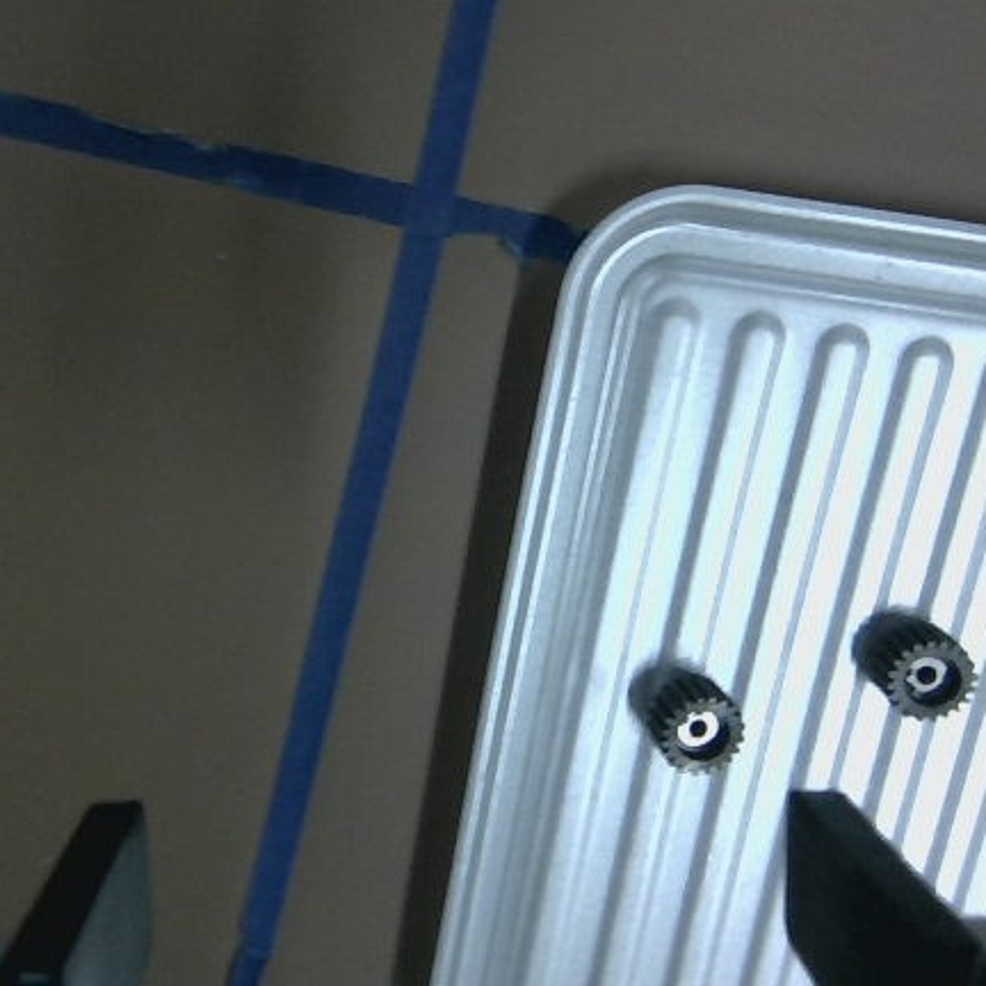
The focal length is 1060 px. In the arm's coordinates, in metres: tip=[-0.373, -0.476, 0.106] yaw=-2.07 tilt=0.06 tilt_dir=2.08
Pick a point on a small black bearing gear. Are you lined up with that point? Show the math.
Small black bearing gear: pixel (911, 656)
Spot straight below the gripper: (444, 612)
Error right in the picture ~ 0.110 m
Error up in the picture ~ -0.008 m
Picture right, in the arm's axes = (cos(yaw), sin(yaw)) = (cos(-2.07), sin(-2.07)) = (-0.479, -0.878)
Picture up, in the arm's axes = (-sin(yaw), cos(yaw)) = (0.878, -0.479)
Move = error right * picture right + error up * picture up = 0.110 * (-0.479, -0.878) + (-0.008) * (0.878, -0.479) = (-0.060, -0.093) m
Goal = tip + move = (-0.373, -0.476) + (-0.060, -0.093) = (-0.433, -0.569) m
Length of the move = sqrt((-0.060)**2 + (-0.093)**2) = 0.111 m
Lined up (within 0.02 m)? 0.111 >= 0.02, so no
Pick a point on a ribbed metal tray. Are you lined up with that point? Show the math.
Ribbed metal tray: pixel (820, 414)
Spot straight below the gripper: (444, 612)
Error right in the picture ~ 0.089 m
Error up in the picture ~ 0.050 m
Picture right, in the arm's axes = (cos(yaw), sin(yaw)) = (cos(-2.07), sin(-2.07)) = (-0.479, -0.878)
Picture up, in the arm's axes = (-sin(yaw), cos(yaw)) = (0.878, -0.479)
Move = error right * picture right + error up * picture up = 0.089 * (-0.479, -0.878) + 0.050 * (0.878, -0.479) = (0.001, -0.102) m
Goal = tip + move = (-0.373, -0.476) + (0.001, -0.102) = (-0.372, -0.578) m
Length of the move = sqrt(0.001**2 + (-0.102)**2) = 0.102 m
Lined up (within 0.02 m)? 0.102 >= 0.02, so no
